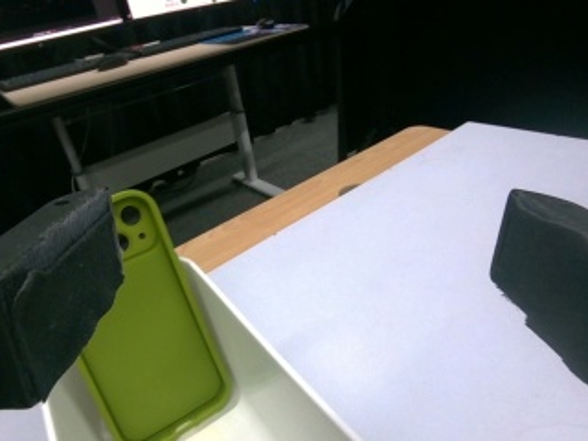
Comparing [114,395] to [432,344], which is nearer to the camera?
[114,395]

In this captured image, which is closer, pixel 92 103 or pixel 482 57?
pixel 92 103

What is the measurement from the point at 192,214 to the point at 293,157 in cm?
68.3

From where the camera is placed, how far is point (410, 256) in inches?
14.99

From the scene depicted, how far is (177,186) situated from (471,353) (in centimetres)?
202.7

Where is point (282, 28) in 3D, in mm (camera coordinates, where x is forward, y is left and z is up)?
(1435, 44, 693)

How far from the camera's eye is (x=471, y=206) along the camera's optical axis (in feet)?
1.437

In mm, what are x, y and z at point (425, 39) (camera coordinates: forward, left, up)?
(1350, -439, 607)

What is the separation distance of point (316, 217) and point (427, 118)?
118.7 centimetres

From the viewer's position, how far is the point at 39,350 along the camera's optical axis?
0.063 m

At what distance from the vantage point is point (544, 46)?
3.425 ft

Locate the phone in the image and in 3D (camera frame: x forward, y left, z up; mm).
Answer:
(155, 342), at (243, 86, -76)

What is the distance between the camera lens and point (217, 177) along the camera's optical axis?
217.1 centimetres

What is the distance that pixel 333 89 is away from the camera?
107.63 inches

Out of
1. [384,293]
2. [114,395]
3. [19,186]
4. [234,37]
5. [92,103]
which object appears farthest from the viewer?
[19,186]

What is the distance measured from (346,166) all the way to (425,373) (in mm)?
393

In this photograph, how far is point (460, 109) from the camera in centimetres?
134.7

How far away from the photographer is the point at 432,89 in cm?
141.4
